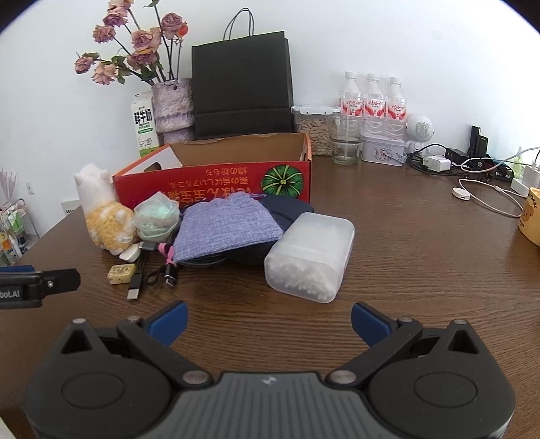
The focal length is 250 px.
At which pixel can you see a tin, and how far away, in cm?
(383, 149), 51.8 cm

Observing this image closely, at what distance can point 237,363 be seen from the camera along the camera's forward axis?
166 mm

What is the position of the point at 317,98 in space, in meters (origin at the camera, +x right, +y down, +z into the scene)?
(0.127, -0.399, 0.596)

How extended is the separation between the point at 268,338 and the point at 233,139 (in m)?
0.457

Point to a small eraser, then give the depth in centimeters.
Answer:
(120,272), 24.0 centimeters

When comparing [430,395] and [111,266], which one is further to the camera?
[111,266]

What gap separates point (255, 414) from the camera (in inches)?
1.69

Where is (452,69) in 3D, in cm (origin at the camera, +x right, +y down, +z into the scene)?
(52.0, -50.0, 43.9)

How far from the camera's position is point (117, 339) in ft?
0.241

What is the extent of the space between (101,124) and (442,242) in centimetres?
109.0

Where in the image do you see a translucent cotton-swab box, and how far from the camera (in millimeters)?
[310,256], 196 millimeters

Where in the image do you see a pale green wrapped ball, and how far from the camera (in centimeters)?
(155, 215), 26.2 centimeters

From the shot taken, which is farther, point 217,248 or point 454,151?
point 454,151

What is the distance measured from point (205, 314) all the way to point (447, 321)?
21.5 cm

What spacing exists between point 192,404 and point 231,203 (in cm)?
26.8

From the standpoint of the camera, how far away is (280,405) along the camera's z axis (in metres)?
0.046

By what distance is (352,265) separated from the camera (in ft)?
0.809

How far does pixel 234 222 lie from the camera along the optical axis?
0.236 metres

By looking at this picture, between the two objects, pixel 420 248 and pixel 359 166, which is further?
pixel 359 166

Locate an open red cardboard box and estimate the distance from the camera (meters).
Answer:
[215,183], 0.345 meters

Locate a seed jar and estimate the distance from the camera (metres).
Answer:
(315,130), 0.554 metres

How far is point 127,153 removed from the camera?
78.7 centimetres

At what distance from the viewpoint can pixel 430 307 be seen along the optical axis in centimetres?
19.0
